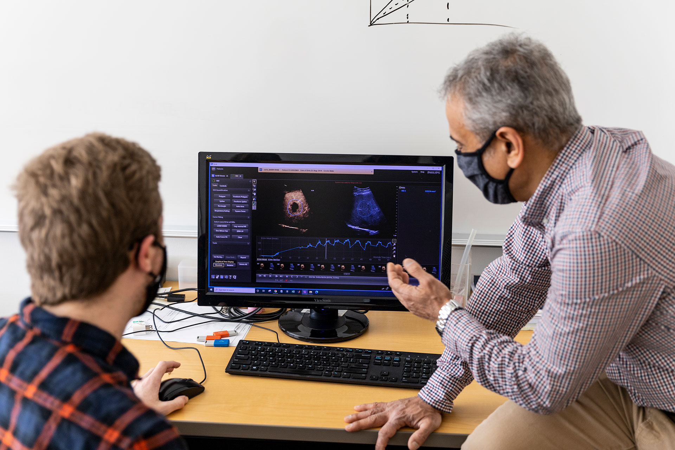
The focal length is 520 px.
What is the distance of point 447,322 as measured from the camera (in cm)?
116

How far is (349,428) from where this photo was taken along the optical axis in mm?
1135

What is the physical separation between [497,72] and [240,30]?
0.98m

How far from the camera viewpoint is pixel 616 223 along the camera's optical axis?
92cm

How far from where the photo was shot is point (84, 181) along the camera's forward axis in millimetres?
740

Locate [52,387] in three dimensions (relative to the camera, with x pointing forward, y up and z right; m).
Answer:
(0.70, -0.22, -0.39)

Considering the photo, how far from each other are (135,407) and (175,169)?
1.24 m

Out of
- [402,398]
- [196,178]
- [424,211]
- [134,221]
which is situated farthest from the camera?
[196,178]

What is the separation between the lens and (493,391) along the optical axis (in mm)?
1095

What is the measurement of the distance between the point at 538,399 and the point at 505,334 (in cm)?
36

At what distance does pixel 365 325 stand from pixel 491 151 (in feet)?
2.43

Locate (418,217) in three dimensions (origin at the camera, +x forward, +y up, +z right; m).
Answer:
(1.54, 0.02, 0.24)

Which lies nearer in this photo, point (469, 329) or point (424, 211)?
point (469, 329)

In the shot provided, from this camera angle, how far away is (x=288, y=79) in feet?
5.69

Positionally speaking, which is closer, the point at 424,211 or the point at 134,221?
the point at 134,221

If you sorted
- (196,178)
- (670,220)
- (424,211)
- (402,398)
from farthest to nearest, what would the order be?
(196,178) > (424,211) > (402,398) > (670,220)

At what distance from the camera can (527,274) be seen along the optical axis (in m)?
1.28

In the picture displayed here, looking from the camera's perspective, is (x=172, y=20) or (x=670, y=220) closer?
(x=670, y=220)

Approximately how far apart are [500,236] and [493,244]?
0.14ft

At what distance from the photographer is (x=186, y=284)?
184 centimetres

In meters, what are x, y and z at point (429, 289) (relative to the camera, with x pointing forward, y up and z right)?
(1.22, -0.15, 0.22)

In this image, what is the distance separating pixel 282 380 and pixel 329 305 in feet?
1.02

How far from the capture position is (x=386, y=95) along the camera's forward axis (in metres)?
1.73
